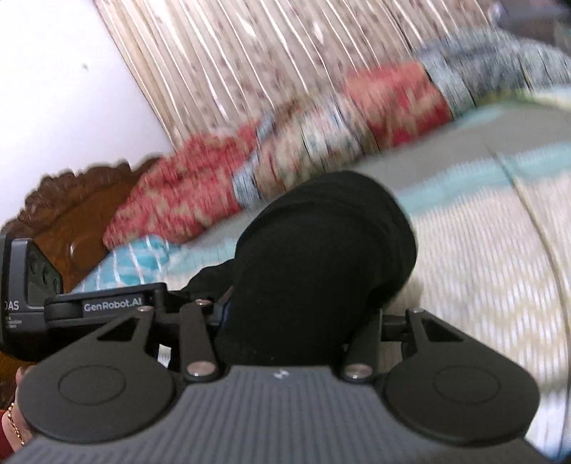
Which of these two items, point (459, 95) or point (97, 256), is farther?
point (97, 256)

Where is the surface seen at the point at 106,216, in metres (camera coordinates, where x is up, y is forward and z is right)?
(0.077, 1.010, -0.787)

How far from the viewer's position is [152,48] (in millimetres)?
1130

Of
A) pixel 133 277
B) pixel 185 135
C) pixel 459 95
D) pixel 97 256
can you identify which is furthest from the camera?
pixel 185 135

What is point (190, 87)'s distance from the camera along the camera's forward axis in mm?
1248

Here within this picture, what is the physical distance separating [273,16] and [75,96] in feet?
3.628

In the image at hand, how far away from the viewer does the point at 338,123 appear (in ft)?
1.939

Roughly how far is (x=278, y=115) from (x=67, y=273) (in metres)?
1.000

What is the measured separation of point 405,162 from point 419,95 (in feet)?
0.576

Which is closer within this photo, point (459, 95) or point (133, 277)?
point (459, 95)

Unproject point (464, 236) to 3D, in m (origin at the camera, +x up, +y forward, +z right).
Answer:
(-0.004, 0.257, 0.210)

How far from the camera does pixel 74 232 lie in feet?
2.785

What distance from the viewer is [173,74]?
1213mm

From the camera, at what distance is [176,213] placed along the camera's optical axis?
853mm

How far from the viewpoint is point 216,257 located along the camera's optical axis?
657 millimetres

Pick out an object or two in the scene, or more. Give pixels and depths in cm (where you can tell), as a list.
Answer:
- pants (328,243)
- striped curtain (268,71): 110.8 cm
- carved wooden headboard (71,221): 85.6 cm

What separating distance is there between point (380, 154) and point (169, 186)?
836mm

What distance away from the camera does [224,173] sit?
3.118 ft
